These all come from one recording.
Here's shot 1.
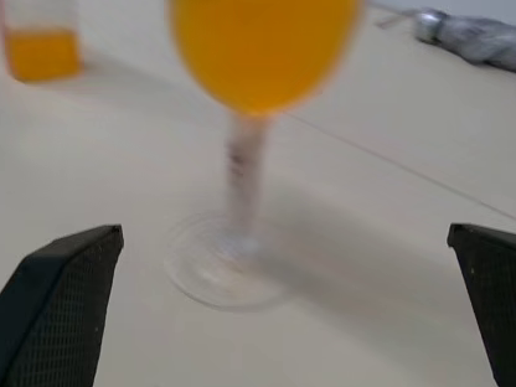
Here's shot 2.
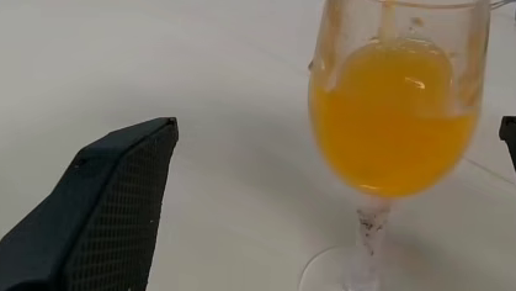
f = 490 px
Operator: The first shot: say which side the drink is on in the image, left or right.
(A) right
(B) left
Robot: B
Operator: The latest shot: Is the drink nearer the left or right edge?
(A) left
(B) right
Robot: B
